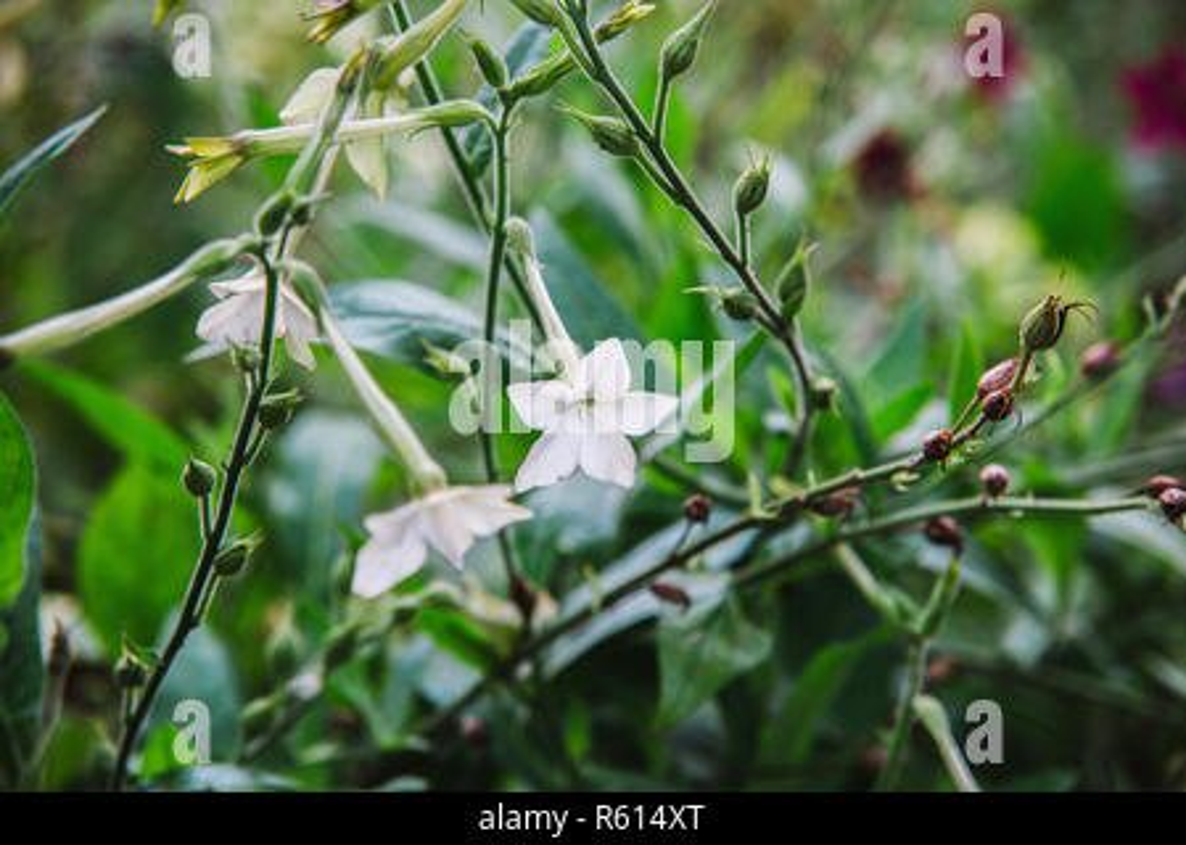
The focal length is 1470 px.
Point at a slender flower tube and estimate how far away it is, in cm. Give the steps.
Pixel: (299, 135)
Edges: (188, 165), (484, 109)
Apparent span = sqrt((484 - 188)^2 + (165 - 109)^2) = 301 px
Real span: about 8.3 cm
Depth = focal length * real span / apparent span = 1470 * 8.3 / 301 = 40.5 cm
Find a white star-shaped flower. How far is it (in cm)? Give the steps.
Pixel: (431, 529)
Edges: (355, 569), (508, 495)
Apparent span = sqrt((508 - 355)^2 + (569 - 495)^2) = 170 px
Real span: about 4.5 cm
Depth = focal length * real span / apparent span = 1470 * 4.5 / 170 = 38.9 cm
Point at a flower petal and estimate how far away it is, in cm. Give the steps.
Pixel: (550, 460)
Edges: (516, 487), (579, 437)
Apparent span = sqrt((579 - 516)^2 + (487 - 437)^2) = 80 px
Real span: about 2.2 cm
Depth = focal length * real span / apparent span = 1470 * 2.2 / 80 = 40.4 cm
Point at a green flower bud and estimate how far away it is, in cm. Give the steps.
Pixel: (606, 133)
Edges: (561, 106), (637, 151)
Apparent span = sqrt((637 - 561)^2 + (151 - 106)^2) = 88 px
Real span: about 2.4 cm
Depth = focal length * real span / apparent span = 1470 * 2.4 / 88 = 40.1 cm
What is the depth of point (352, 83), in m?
0.390
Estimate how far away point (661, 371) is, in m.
0.546
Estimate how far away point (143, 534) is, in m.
0.604
